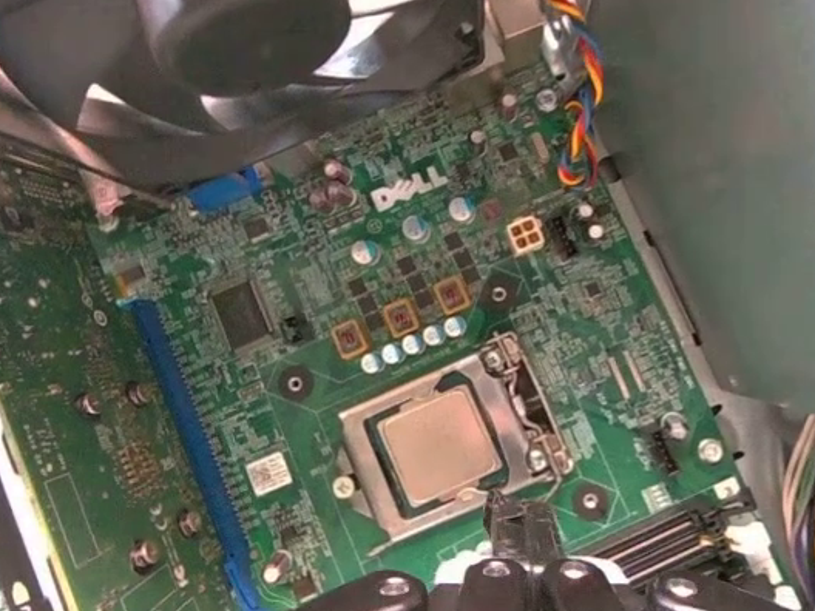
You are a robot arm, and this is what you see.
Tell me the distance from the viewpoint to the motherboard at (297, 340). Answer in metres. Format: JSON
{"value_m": 0.206}
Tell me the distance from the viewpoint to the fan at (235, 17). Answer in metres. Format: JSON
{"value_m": 0.104}
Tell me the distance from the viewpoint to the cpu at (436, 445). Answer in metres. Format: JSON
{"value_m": 0.198}
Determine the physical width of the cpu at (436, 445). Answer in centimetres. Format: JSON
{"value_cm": 3.2}
